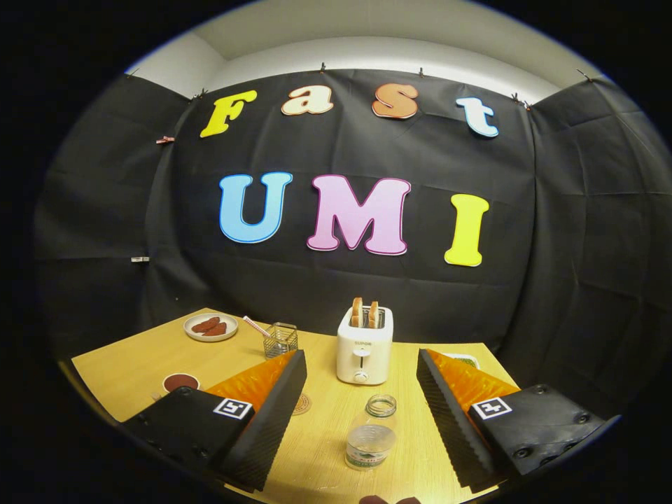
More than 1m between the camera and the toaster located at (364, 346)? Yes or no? No.
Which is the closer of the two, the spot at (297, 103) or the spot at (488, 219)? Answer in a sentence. Of the spot at (297, 103) and the spot at (488, 219), the lower depth value goes to the spot at (488, 219).
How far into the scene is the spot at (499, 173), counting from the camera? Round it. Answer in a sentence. Measured from the camera, the spot at (499, 173) is 0.67m away.
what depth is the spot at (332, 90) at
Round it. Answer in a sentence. The scene depth at the spot at (332, 90) is 0.78m.
